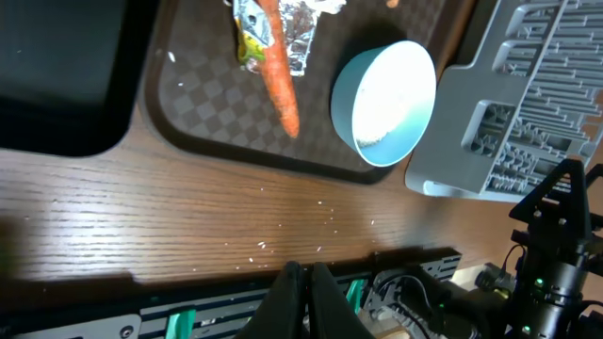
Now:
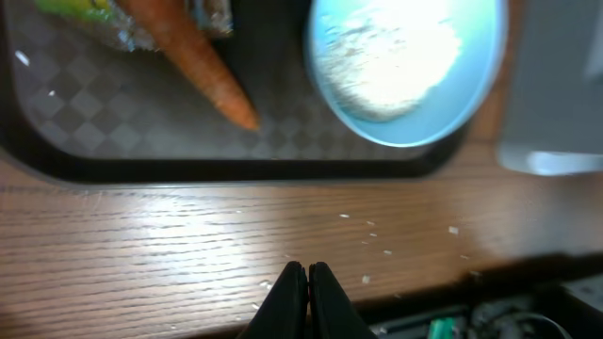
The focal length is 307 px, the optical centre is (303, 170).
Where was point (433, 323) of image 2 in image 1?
[353, 282]
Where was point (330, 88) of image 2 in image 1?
[337, 120]
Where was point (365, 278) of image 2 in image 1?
[319, 248]
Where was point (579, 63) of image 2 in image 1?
[456, 137]
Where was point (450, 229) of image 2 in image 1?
[372, 221]
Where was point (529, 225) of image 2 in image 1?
[409, 225]
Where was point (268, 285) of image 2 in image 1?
[263, 246]
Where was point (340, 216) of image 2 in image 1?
[318, 202]
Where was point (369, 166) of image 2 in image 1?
[343, 172]
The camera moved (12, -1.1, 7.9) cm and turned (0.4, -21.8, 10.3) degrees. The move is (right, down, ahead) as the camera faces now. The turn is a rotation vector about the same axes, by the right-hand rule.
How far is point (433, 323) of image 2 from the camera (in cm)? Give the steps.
Match in image 1: (353, 282)
Lens distortion: small
With the camera's turn undone = (353, 282) rotated by (-0.4, 21.8, -10.3) degrees = (512, 279)
Shift in x = 512 - 433 = 79 px
Pixels from centre = 512 - 303 = 209 px
Depth = (focal length * move right - pixels from centre * move ahead) / shift = (307 * 12 - 209 * 7.9) / 79 = (3684 - 1651.1) / 79 = 2032.9 / 79 = 25.7 cm
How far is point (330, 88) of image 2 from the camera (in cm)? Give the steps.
Match in image 1: (337, 120)
Lens distortion: small
With the camera's turn undone = (337, 120) rotated by (-0.4, 21.8, -10.3) degrees = (455, 99)
Shift in x = 455 - 330 = 125 px
Pixels from centre = 455 - 303 = 152 px
Depth = (focal length * move right - pixels from centre * move ahead) / shift = (307 * 12 - 152 * 7.9) / 125 = (3684 - 1200.8) / 125 = 2483.2 / 125 = 19.9 cm
